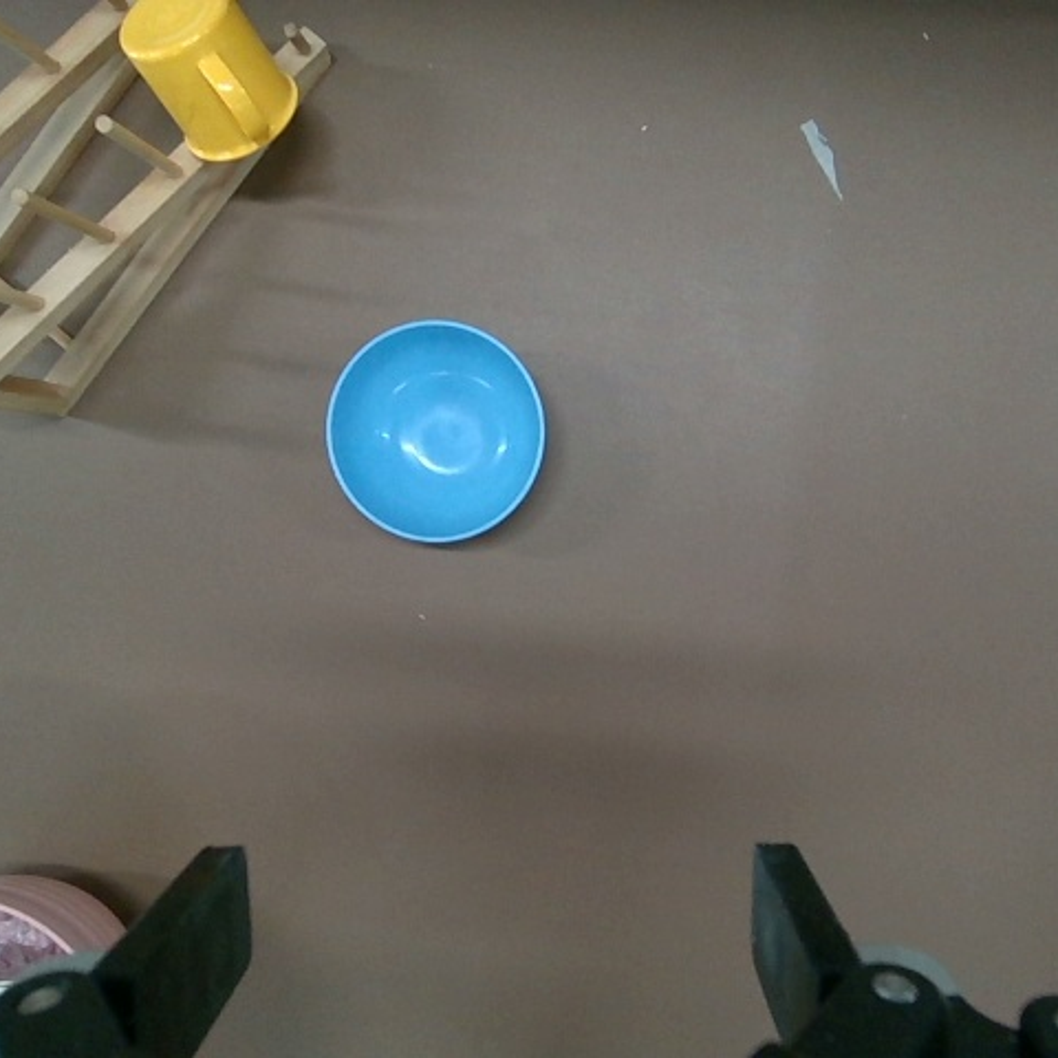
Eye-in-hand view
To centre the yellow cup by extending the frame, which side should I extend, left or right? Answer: left
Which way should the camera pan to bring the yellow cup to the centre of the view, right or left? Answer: left
